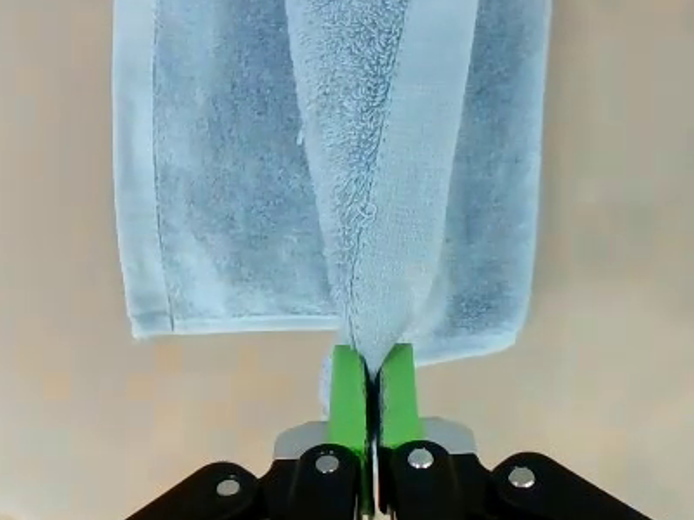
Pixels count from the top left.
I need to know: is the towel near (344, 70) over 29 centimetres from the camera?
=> no
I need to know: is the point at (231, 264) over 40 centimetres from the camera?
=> no
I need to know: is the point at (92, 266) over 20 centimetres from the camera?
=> yes
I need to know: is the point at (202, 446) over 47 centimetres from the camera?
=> no
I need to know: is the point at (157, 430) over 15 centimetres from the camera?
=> yes
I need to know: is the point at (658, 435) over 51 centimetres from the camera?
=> no
